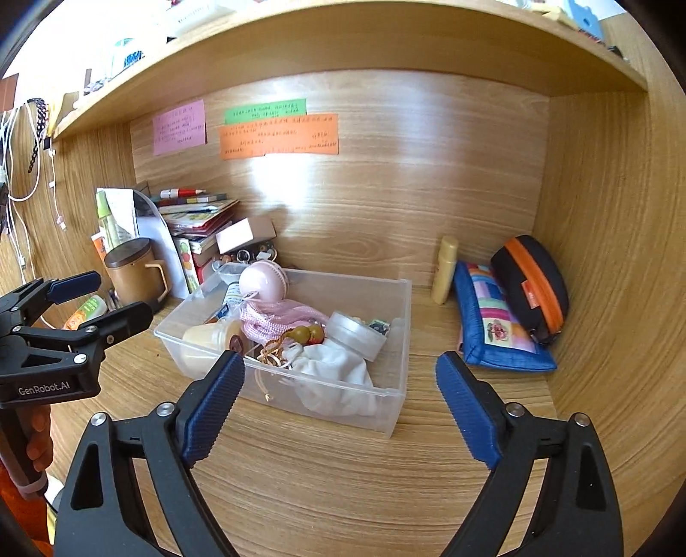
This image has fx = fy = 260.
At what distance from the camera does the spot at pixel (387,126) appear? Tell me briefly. The distance from the camera to the spot at pixel (387,126) is 31.8cm.
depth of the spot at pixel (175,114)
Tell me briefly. The camera is separated from the spot at pixel (175,114) by 34.6cm.
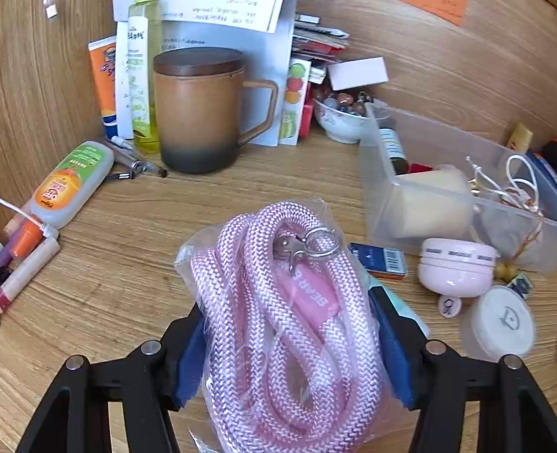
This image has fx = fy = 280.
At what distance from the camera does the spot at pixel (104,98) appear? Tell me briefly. The distance from the camera to the spot at pixel (104,98) is 26.6cm.
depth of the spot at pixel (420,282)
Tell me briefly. The camera is separated from the spot at pixel (420,282) by 20.3cm.
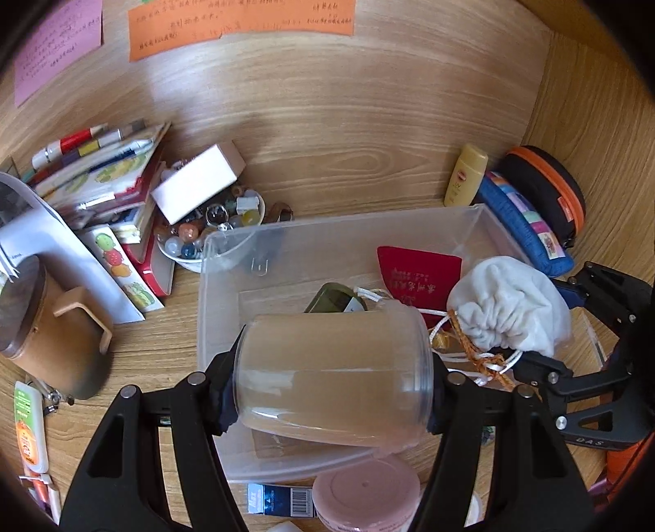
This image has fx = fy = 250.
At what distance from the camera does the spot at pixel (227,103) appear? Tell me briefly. The distance from the camera to the spot at pixel (227,103) is 18.6cm.
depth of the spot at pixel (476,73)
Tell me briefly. The camera is separated from the spot at pixel (476,73) by 20.1cm.
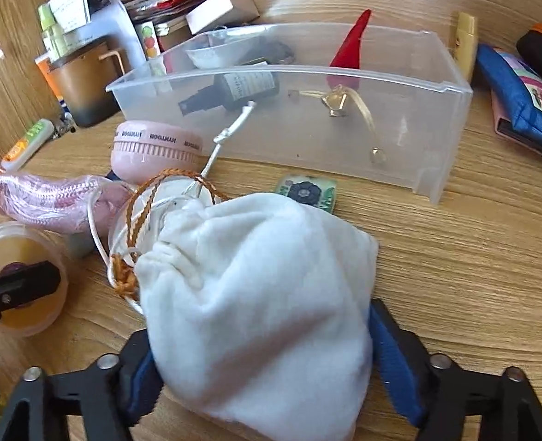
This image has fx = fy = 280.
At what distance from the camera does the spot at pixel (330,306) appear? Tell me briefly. The distance from the camera to the spot at pixel (330,306) is 8.7cm.
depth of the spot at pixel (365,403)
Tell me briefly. The camera is separated from the spot at pixel (365,403) by 9.3cm.
